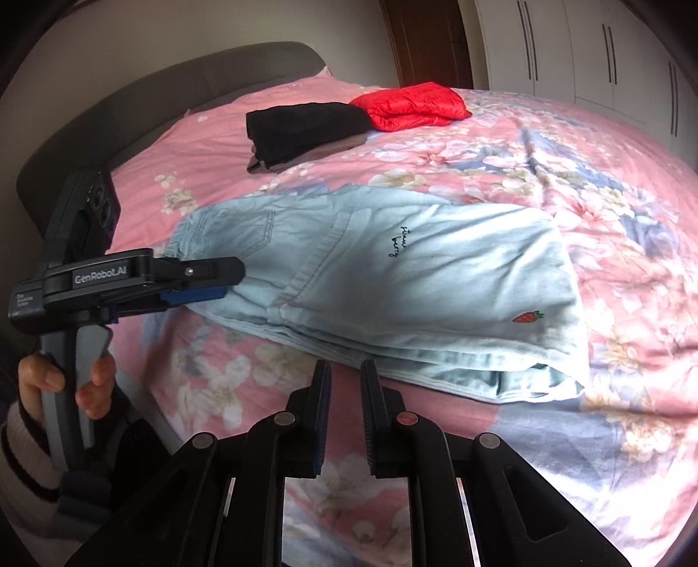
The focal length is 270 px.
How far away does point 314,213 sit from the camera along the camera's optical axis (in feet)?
0.920

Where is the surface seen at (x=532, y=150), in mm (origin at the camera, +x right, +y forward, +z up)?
(301, 313, 245)

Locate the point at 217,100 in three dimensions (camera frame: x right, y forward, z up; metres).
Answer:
(-0.538, 0.785, 0.827)

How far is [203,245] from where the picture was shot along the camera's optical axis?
0.300 metres

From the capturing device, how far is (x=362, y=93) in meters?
0.984

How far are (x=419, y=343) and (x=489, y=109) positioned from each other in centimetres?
70.4

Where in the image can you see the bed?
[611,218]

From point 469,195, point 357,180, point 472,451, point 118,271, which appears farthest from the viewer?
point 357,180

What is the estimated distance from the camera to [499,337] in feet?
0.443

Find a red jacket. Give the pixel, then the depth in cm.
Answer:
(411, 105), 44.7 cm

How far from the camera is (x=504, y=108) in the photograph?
0.482m

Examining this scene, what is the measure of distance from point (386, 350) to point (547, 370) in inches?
3.94

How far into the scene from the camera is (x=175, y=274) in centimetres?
14.6

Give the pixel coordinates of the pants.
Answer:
[392, 283]

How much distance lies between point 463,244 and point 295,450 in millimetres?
190

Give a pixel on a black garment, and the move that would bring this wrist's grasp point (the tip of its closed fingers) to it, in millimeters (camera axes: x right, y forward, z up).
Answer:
(305, 124), offset (-86, 319, 384)

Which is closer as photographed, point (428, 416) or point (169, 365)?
point (428, 416)

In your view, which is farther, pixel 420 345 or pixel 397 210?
pixel 397 210

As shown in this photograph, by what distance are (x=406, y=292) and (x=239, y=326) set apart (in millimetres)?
136

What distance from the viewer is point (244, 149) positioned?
1.926 ft

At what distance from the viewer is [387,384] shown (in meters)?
0.152
